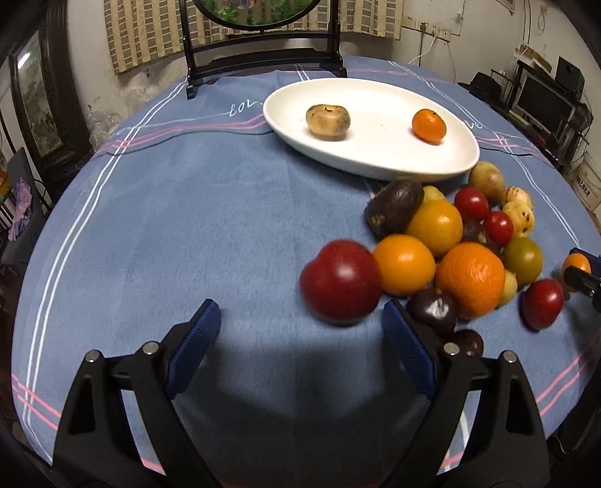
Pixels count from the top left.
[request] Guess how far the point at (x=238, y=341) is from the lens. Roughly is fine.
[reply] ~11 centimetres.
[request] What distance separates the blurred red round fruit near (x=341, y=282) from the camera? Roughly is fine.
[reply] ~10 centimetres.
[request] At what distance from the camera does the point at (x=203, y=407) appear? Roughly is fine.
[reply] ~9 centimetres.
